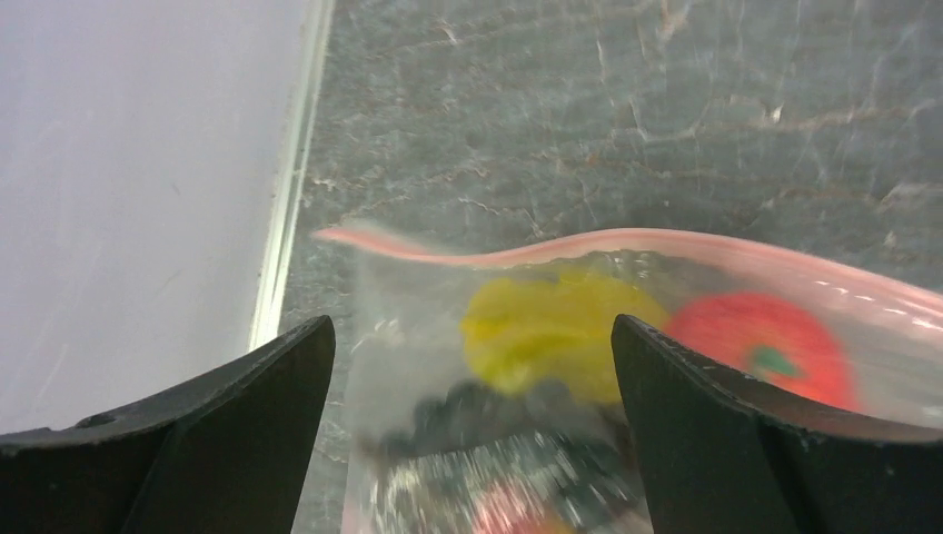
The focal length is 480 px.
am I lined up on the yellow fruit @ (538, 322) to within 5 centimeters
Reply YES or NO.
Answer: NO
Along the approach axis only, how far from the fingertips to the yellow fruit @ (538, 322) in cm? Leave out the unit.
Answer: 8.1
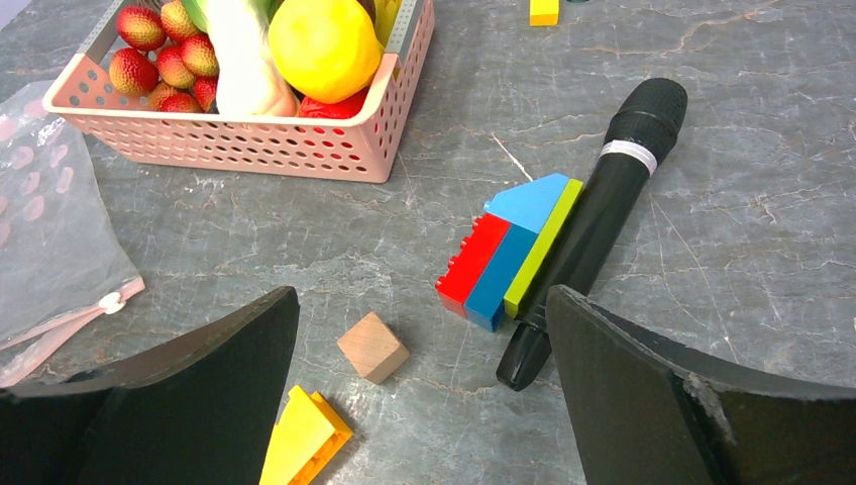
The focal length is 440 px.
Along the approach axis only, how far from the fingertips to the basket @ (301, 147) in cm? Leave out the unit.
Answer: 17.8
